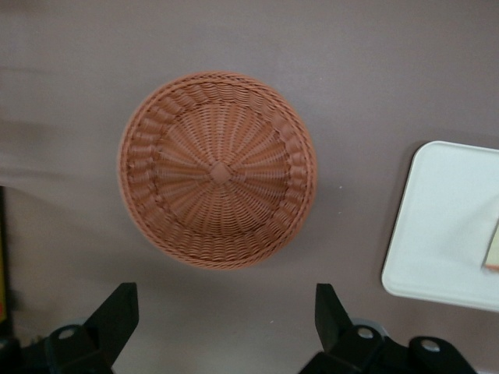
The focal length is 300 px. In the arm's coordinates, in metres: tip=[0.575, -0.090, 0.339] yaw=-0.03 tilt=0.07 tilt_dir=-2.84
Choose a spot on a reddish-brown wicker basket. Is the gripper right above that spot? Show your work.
Reddish-brown wicker basket: pixel (219, 171)
Going straight down, the gripper lands at: (255, 185)
Error right in the image ~ -0.058 m
Error up in the image ~ 0.023 m
Image right, in the arm's axes = (cos(yaw), sin(yaw)) = (cos(-0.03), sin(-0.03)) = (1.000, -0.030)
Image up, in the arm's axes = (-sin(yaw), cos(yaw)) = (0.030, 1.000)
Move = error right * image right + error up * image up = -0.058 * (1.000, -0.030) + 0.023 * (0.030, 1.000) = (-0.057, 0.025) m
Target = tip + move = (0.575, -0.090) + (-0.057, 0.025) = (0.518, -0.065) m
Distance to move = sqrt((-0.057)**2 + 0.025**2) = 0.062 m
Lined up (within 0.02 m)? 0.062 >= 0.02, so no
